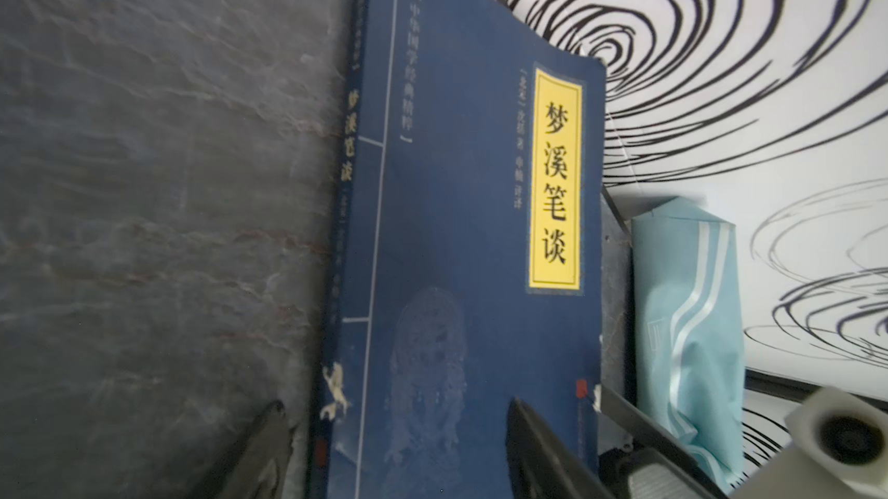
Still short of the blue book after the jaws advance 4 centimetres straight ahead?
Yes.
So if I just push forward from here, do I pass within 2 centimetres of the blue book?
No.
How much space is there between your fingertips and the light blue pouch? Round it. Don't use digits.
Thirty-three centimetres.
